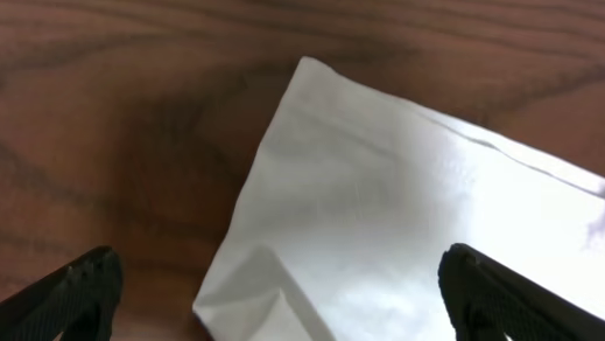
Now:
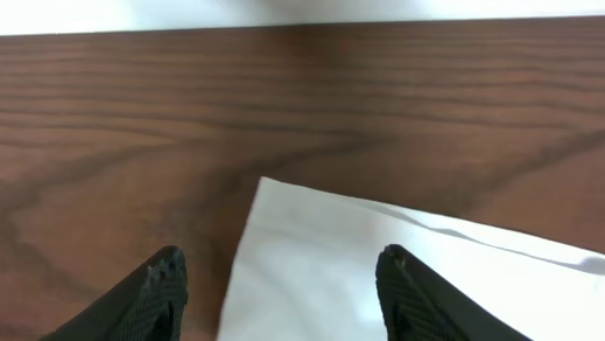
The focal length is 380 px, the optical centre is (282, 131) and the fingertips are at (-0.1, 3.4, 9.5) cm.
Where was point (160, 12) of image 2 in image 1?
out of view
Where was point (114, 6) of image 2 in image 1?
out of view
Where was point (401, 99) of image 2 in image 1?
[427, 11]
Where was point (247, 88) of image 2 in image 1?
out of view
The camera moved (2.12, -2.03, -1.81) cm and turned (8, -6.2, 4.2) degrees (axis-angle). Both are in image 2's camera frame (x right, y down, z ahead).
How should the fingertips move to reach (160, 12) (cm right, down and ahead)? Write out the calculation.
In image 1: out of view, so can't triangulate
Depth ≈ 19.7 cm
Right of the camera = (x - centre x) · depth / focal length = (160 - 282) · 19.7 / 380 = -6.3 cm
Down from the camera = (y - centre y) · depth / focal length = (12 - 131) · 19.7 / 380 = -6.2 cm
Offset = (right, down, depth) - fingertips = (-6.3, -6.2, 19.7) - (-0.1, 3.4, 9.5) = (-6.2, -9.6, 10.2) cm
If I closed now, would that point be between the fingertips? no
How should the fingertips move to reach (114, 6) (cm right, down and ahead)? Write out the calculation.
In image 1: out of view, so can't triangulate
Depth ≈ 19.4 cm
Right of the camera = (x - centre x) · depth / focal length = (114 - 282) · 19.4 / 380 = -8.6 cm
Down from the camera = (y - centre y) · depth / focal length = (6 - 131) · 19.4 / 380 = -6.4 cm
Offset = (right, down, depth) - fingertips = (-8.6, -6.4, 19.4) - (-0.1, 3.4, 9.5) = (-8.5, -9.8, 9.9) cm
If I closed now, would that point be between the fingertips? no
